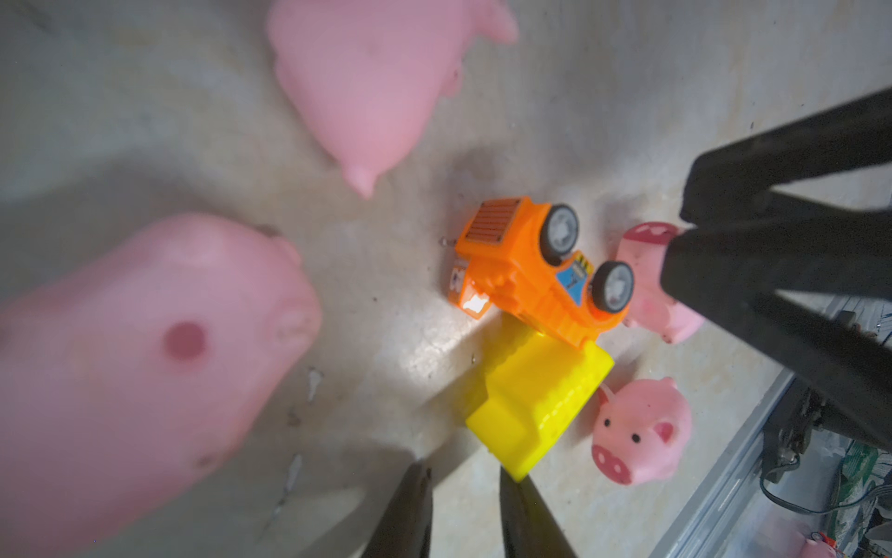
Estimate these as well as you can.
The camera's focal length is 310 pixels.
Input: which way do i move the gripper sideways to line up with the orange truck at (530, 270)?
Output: right
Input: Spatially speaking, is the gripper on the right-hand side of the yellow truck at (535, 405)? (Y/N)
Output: N
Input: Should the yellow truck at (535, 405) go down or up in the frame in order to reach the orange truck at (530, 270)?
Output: up
